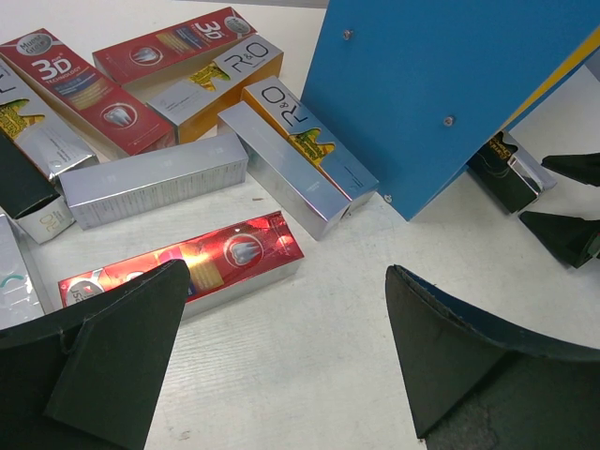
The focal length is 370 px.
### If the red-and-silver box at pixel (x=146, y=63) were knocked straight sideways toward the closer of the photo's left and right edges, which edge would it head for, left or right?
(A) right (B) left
B

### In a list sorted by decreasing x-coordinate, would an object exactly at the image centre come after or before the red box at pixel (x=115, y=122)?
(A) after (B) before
B

